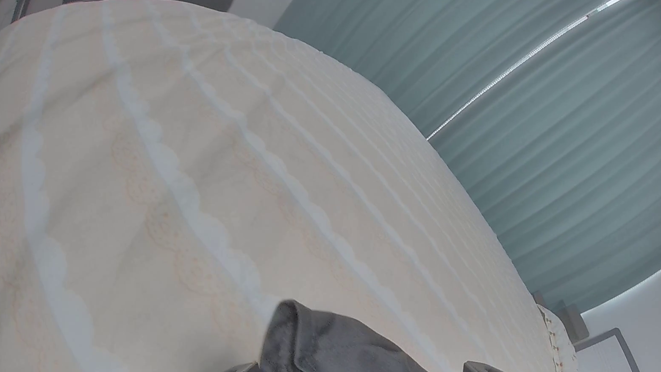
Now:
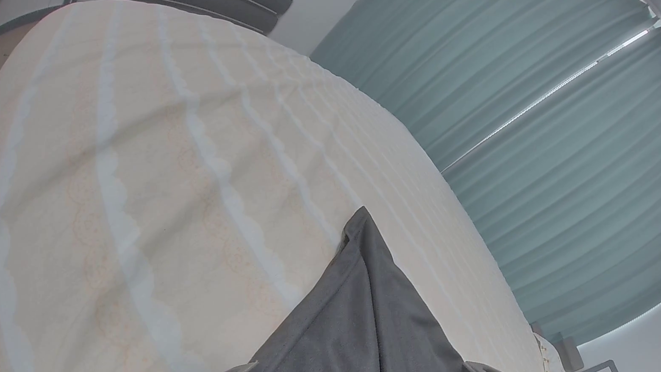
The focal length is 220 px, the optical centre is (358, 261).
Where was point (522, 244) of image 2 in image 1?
[520, 210]
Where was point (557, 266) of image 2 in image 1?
[558, 232]
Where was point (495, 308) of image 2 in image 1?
[502, 293]
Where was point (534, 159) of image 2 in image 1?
[529, 119]
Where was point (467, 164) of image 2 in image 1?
[456, 127]
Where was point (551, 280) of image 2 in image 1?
[552, 247]
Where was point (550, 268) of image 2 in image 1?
[551, 235]
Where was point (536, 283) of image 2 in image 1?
[537, 250]
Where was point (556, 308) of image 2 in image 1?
[558, 275]
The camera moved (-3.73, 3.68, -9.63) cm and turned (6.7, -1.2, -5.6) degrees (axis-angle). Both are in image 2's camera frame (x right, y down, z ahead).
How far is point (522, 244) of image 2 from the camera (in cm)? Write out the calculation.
Same point in image 1: (520, 210)
Lens distortion: too large to triangulate
Depth ≈ 127.5 cm
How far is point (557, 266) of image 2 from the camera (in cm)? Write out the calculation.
Same point in image 1: (558, 232)
Lens distortion: too large to triangulate
Depth ≈ 118.9 cm
